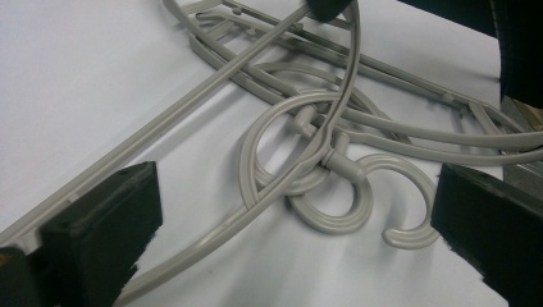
What's the distance from my viewpoint to the curled hooks at (333, 192)? Use a full sentence.
=> From where the picture was taken, the curled hooks at (333, 192) are about 20.4 cm away.
Estimate the distance between the camera and pixel (83, 111). Use a full sentence.
=> In this image, the depth of pixel (83, 111) is roughly 21.0 cm.
Roughly how much farther back than pixel (219, 209) is pixel (122, 58)? Use a full sentence.
=> Pixel (122, 58) is farther from the camera than pixel (219, 209) by 6.8 cm.
